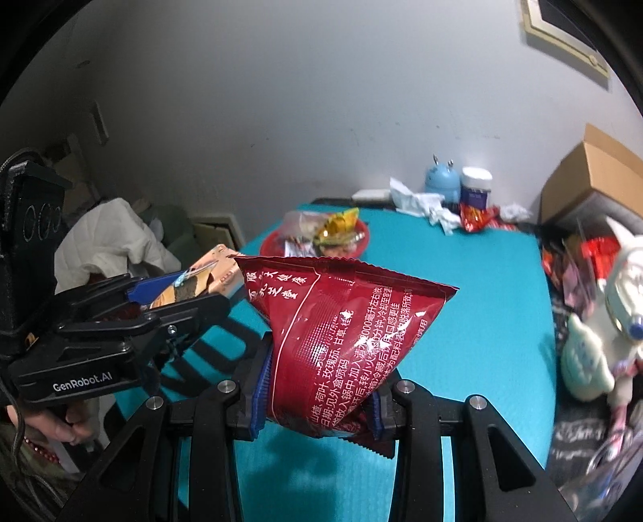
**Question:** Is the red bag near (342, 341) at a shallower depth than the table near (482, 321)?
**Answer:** yes

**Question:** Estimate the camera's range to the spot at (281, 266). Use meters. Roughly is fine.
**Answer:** 0.11 meters

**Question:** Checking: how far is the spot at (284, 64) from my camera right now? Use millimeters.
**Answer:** 479 millimeters

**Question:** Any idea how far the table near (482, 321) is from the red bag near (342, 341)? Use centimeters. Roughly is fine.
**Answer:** 28 centimeters

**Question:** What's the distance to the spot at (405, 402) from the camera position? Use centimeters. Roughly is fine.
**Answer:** 7 centimeters

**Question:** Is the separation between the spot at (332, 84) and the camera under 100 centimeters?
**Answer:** yes

